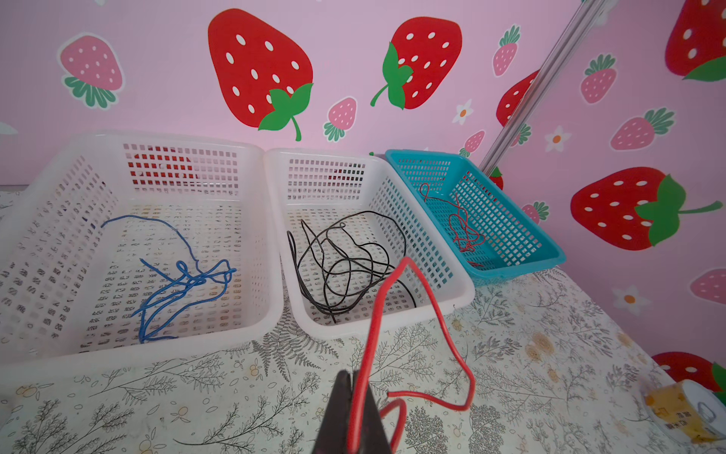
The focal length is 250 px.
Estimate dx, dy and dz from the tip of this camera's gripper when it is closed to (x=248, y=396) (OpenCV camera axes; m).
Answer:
(-0.122, 0.125, 0.209)

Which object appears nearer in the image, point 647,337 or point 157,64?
point 157,64

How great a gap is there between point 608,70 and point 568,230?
35.1cm

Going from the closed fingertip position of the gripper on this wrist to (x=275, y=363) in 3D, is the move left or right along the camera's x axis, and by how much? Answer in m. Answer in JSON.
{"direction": "left", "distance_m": 0.100}

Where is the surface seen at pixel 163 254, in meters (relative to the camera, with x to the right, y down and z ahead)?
(-0.289, 0.022, 0.389)

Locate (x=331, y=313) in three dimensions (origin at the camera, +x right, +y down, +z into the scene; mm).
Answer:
(-32, 106, 380)

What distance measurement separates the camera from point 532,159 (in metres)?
0.74

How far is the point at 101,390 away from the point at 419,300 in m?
0.42

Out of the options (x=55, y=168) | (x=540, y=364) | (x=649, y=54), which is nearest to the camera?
(x=55, y=168)

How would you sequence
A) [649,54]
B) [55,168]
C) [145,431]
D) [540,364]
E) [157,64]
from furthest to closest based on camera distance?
[649,54] → [540,364] → [157,64] → [55,168] → [145,431]

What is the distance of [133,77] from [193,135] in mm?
106

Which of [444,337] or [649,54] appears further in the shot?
[649,54]

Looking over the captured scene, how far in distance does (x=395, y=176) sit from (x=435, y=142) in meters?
0.28

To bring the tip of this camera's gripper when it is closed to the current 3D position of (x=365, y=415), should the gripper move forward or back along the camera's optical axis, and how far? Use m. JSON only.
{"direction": "back", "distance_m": 0.023}

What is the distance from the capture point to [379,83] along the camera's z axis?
0.55m

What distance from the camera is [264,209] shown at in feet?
1.19

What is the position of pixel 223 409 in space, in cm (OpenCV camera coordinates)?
(-14.6, 18.2, 28.8)

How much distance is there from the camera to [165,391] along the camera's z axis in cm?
28.7

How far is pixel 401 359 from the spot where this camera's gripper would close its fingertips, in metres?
0.32

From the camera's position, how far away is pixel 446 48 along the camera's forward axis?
1.798 feet

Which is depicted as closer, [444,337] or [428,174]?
[444,337]

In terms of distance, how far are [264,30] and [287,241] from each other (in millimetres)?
339

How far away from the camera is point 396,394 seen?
1.127 feet

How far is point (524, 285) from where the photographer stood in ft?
1.85

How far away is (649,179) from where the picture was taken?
1.756 ft

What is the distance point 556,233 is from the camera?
701 millimetres
